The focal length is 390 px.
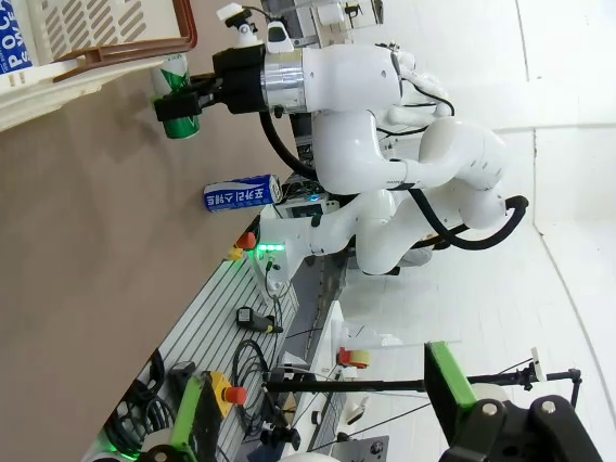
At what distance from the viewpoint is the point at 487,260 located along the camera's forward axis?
3.390m

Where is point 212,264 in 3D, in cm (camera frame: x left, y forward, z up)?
(18.9, 75.6, -6.4)

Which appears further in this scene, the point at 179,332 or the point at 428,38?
the point at 428,38

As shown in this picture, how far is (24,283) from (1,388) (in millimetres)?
113

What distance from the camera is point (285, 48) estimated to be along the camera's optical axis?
0.477 meters

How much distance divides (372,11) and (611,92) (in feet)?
8.099

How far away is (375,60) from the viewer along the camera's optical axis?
443 mm

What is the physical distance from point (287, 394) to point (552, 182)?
3652 mm

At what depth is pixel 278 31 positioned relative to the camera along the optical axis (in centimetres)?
47.4

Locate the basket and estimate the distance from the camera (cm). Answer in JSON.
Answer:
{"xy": [76, 74], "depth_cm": 18.6}

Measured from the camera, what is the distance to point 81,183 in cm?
42.9

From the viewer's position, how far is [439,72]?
335.5 cm

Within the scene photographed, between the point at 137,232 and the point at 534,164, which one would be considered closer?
the point at 137,232

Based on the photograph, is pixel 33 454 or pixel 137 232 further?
pixel 137 232

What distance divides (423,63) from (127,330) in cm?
359.4

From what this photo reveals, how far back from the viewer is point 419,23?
10.432 ft

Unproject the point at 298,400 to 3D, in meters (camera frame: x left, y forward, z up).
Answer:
(0.027, 1.160, -0.533)

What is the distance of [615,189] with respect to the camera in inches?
129.14
